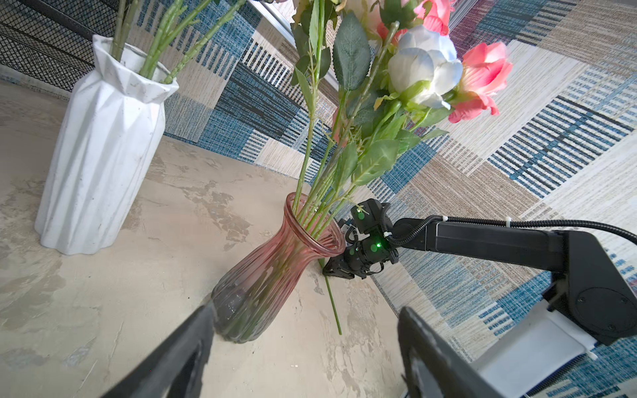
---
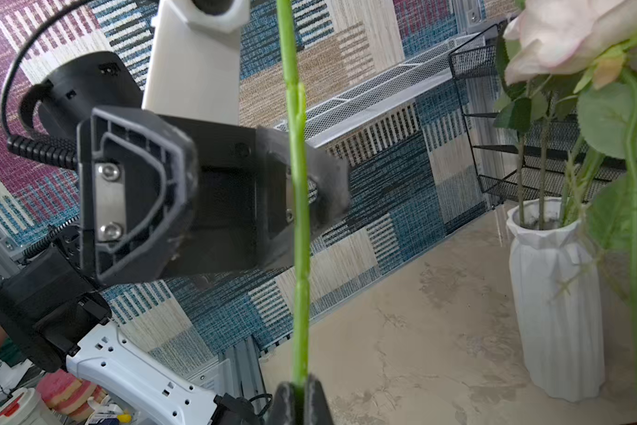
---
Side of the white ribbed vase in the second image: right.
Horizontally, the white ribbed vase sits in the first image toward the left.
